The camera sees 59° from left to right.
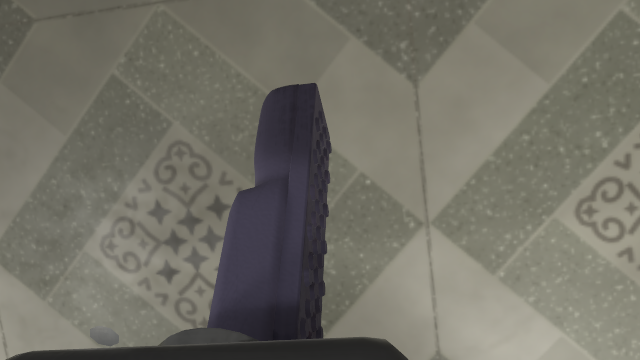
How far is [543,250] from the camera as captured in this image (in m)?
0.58

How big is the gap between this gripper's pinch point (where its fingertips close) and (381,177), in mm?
484

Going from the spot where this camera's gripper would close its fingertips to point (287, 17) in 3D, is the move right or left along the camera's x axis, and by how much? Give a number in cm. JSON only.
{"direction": "left", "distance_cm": 3.5}

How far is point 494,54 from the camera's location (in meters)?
0.56

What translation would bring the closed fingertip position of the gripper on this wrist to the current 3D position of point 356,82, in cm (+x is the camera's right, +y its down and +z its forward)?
(3.6, -8.6, 46.7)

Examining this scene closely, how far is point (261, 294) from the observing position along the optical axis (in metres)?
0.08

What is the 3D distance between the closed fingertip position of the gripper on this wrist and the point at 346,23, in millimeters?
482

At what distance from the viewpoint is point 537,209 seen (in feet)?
1.90

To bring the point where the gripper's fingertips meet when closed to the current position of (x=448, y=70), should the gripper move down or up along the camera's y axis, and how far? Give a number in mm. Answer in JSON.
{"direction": "up", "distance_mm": 96}

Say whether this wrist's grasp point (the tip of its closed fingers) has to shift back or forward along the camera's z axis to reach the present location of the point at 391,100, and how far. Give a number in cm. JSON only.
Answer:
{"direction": "forward", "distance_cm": 46.5}

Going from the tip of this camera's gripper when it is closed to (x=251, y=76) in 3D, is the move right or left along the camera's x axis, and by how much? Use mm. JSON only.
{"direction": "left", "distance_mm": 74}

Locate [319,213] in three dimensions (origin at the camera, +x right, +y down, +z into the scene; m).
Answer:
(0.000, 0.006, 0.099)

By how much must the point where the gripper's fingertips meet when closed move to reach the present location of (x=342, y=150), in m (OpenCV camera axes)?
(0.022, -0.017, 0.481)

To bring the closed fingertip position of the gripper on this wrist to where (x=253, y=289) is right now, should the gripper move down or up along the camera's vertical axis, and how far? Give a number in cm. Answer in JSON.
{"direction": "down", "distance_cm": 3.0}

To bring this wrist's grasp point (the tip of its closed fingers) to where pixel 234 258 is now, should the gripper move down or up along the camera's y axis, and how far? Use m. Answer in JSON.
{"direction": "down", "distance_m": 0.026}

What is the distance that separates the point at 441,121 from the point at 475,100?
0.129ft

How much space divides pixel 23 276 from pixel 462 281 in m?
0.51

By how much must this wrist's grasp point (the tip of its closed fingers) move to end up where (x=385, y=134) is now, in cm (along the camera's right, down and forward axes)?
(6.7, -3.3, 47.1)

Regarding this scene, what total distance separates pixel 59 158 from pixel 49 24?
0.487ft

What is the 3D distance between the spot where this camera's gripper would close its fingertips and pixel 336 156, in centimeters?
48.3
